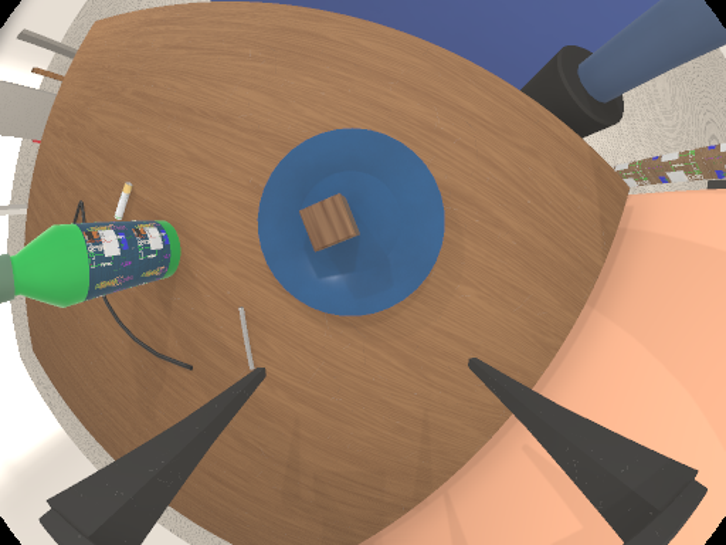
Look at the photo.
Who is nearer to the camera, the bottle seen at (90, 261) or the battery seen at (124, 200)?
the bottle
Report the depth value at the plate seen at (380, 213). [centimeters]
about 20.0 cm
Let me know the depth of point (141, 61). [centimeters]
about 19.4 cm
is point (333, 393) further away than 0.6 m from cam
no
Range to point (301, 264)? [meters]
about 0.206 m
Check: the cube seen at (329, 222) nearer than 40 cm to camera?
yes
